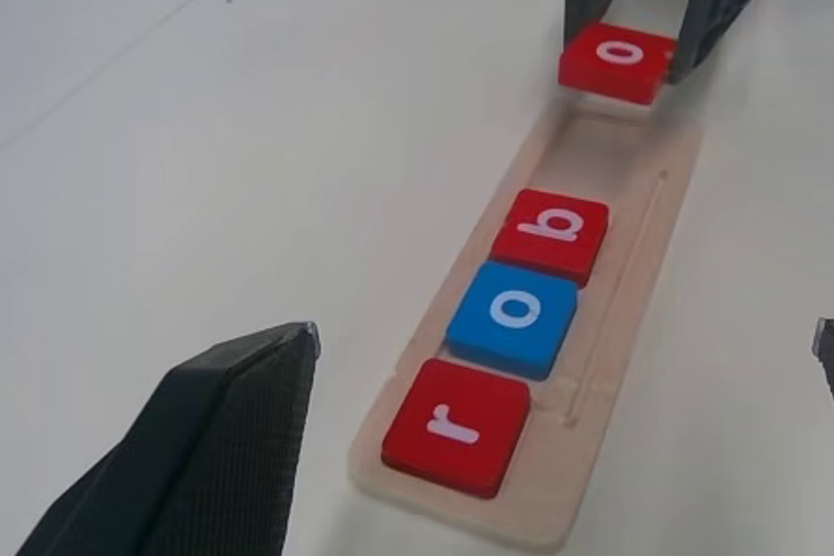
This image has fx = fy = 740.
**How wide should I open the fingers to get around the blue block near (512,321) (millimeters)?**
31 mm

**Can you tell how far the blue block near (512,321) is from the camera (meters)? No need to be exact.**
0.20 m

